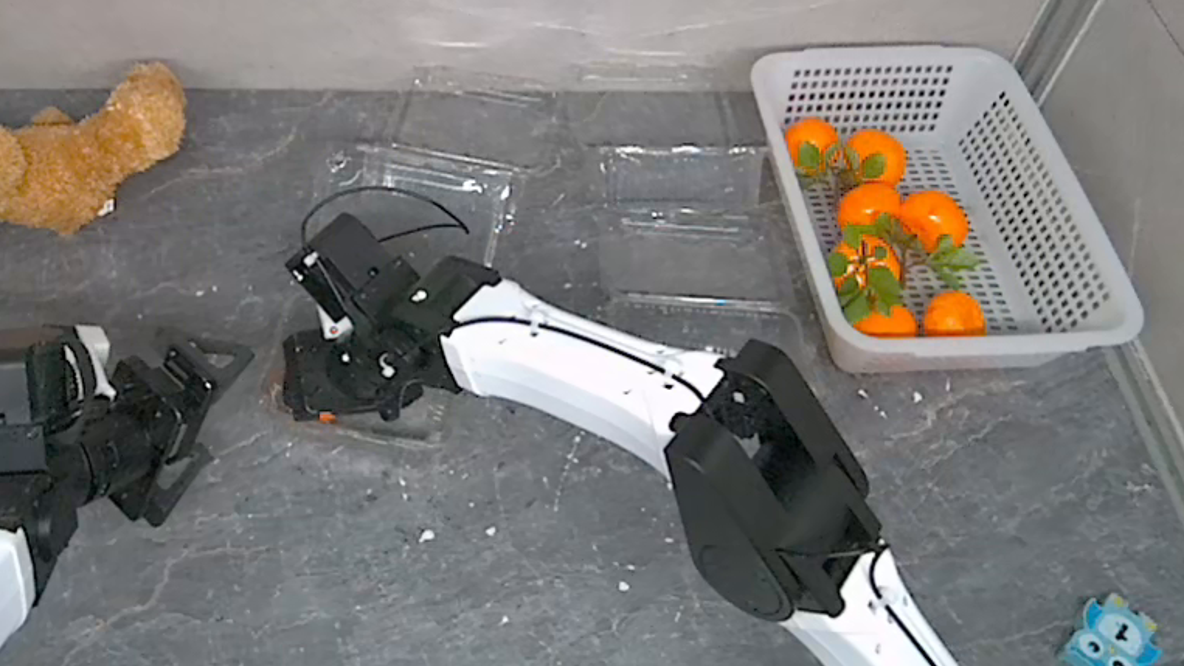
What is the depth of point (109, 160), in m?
1.030
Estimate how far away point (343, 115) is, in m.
1.218
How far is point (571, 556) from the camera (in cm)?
90.9
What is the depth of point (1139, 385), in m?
1.064
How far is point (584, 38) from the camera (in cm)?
121.8
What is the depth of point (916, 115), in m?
1.165
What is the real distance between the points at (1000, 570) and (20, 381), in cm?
75.9
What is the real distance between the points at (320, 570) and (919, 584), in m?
0.478
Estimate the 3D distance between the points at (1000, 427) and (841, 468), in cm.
45.3
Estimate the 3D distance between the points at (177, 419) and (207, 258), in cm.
36.3
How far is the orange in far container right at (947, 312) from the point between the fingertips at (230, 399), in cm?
61.7
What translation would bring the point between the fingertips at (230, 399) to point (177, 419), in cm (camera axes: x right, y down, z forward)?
-1.5, -0.7, -11.1
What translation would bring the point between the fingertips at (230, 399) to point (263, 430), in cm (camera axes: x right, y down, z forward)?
0.8, 4.8, 11.4
